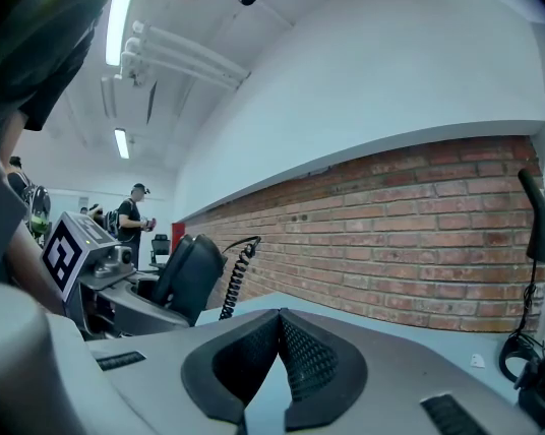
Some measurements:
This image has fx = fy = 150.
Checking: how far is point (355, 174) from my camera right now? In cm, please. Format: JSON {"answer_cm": 60.9}
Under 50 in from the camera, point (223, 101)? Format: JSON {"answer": false}
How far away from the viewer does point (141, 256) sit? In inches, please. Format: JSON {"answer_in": 126.4}
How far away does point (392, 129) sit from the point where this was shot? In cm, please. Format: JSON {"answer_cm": 39.0}
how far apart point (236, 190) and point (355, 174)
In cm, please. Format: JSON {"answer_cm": 79.6}
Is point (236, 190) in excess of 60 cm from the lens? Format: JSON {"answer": true}
